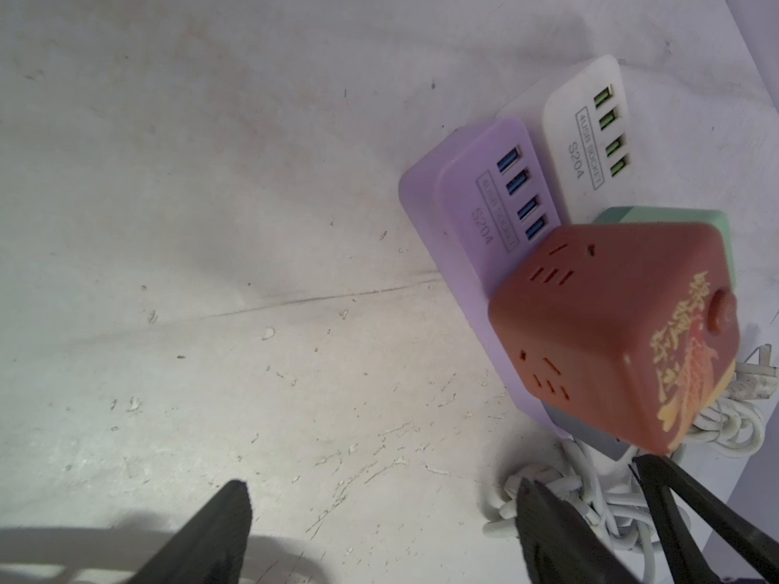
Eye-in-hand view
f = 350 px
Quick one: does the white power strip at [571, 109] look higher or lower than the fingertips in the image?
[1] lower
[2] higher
[2]
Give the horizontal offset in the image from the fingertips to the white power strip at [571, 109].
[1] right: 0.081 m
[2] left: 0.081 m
[1]
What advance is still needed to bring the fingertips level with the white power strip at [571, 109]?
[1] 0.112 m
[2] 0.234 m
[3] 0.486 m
[1]
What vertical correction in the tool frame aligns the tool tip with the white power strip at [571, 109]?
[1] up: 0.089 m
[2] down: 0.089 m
[1]
